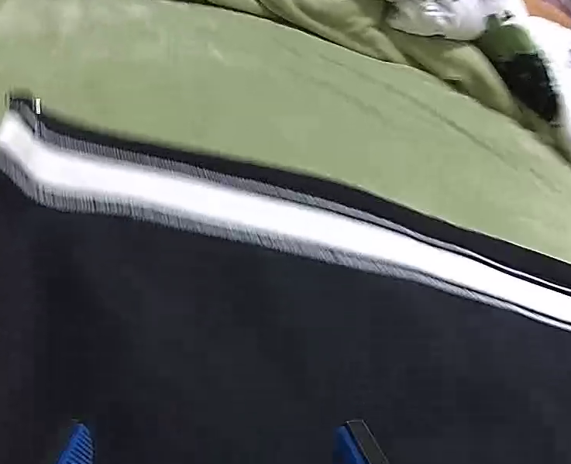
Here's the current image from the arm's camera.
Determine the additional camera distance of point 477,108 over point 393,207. 437mm
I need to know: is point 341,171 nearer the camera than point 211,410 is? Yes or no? No
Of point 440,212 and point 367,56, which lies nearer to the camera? Point 440,212
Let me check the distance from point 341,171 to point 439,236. 107mm
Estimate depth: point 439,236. 313mm
